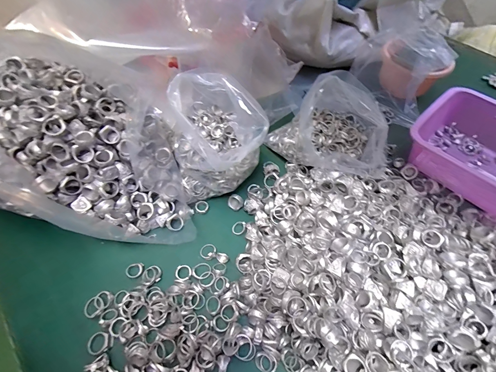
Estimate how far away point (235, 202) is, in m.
0.446
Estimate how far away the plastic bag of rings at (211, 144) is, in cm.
42.8
